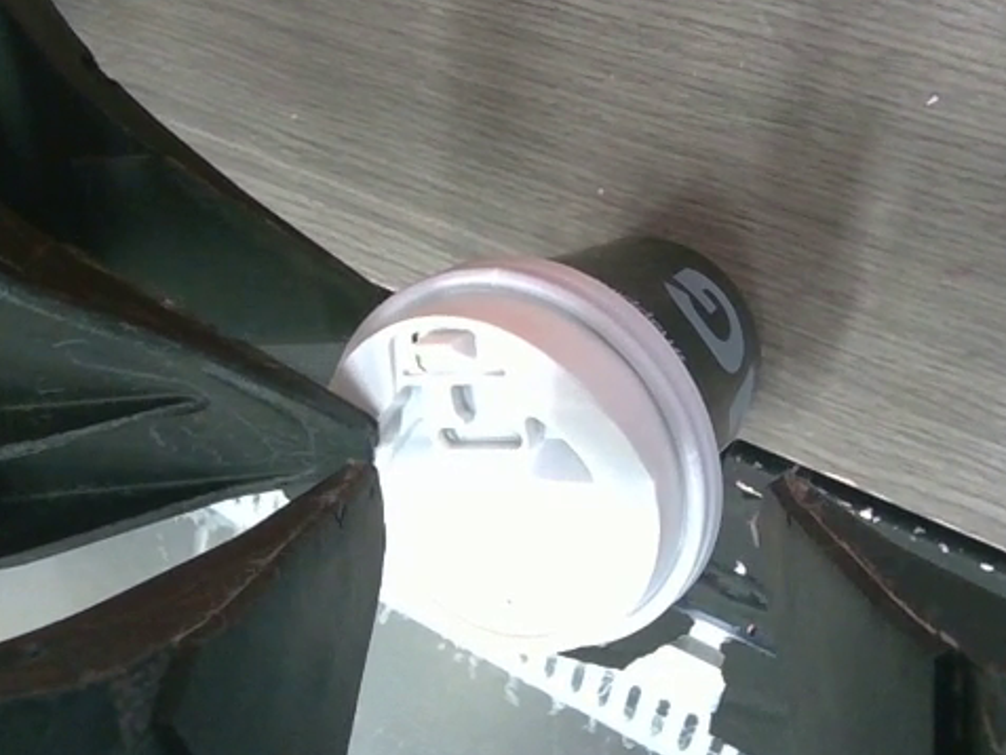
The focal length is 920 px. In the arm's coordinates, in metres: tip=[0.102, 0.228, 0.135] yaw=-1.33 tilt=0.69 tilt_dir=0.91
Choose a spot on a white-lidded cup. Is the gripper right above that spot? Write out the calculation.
White-lidded cup: pixel (545, 374)
Spot straight below the gripper: (623, 448)
Gap right in the picture ~ -0.014 m
Gap up in the picture ~ 0.013 m
Picture right, in the arm's axes = (cos(yaw), sin(yaw)) = (cos(-1.33), sin(-1.33)) = (0.238, -0.971)
Picture up, in the arm's axes = (-sin(yaw), cos(yaw)) = (0.971, 0.238)
Move = gap right * picture right + gap up * picture up = -0.014 * (0.238, -0.971) + 0.013 * (0.971, 0.238) = (0.009, 0.017) m
New position = tip + move = (0.102, 0.228) + (0.009, 0.017) = (0.111, 0.245) m
Length of the move = sqrt(0.009**2 + 0.017**2) = 0.019 m
Lined up (within 0.02 m)? 0.019 < 0.02, so yes
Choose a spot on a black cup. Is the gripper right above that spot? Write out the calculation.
Black cup: pixel (663, 277)
Spot straight below the gripper: (623, 448)
Gap right in the picture ~ -0.019 m (measured parallel to the ground, though from here the point appears right of the landing spot)
Gap up in the picture ~ 0.016 m
Picture right, in the arm's axes = (cos(yaw), sin(yaw)) = (cos(-1.33), sin(-1.33)) = (0.238, -0.971)
Picture up, in the arm's axes = (-sin(yaw), cos(yaw)) = (0.971, 0.238)
Move = gap right * picture right + gap up * picture up = -0.019 * (0.238, -0.971) + 0.016 * (0.971, 0.238) = (0.011, 0.022) m
New position = tip + move = (0.102, 0.228) + (0.011, 0.022) = (0.113, 0.250) m
Length of the move = sqrt(0.011**2 + 0.022**2) = 0.025 m
Lined up (within 0.02 m)? 0.025 >= 0.02, so no
